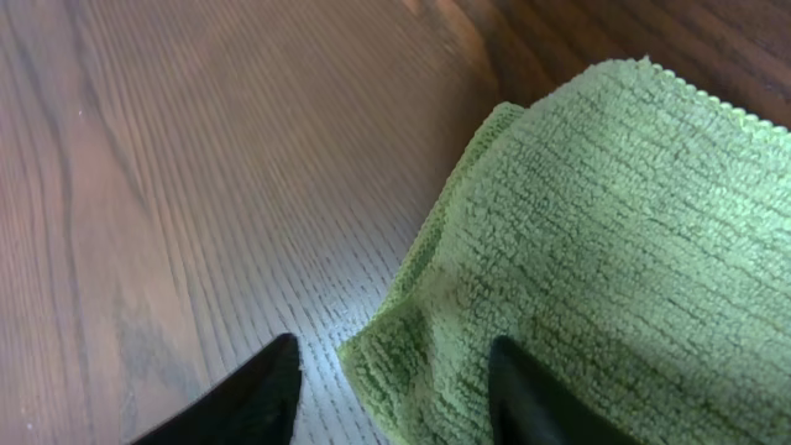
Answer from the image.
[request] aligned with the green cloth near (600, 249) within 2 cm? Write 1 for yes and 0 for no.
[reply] 0
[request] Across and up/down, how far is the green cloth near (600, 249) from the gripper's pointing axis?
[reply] Right 1.8 in, then up 1.1 in.
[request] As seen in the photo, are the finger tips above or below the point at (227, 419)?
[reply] Above.
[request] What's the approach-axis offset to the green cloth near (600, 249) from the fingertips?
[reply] Approx. 0.2 in.
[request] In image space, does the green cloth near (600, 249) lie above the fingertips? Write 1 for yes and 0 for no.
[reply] 1.
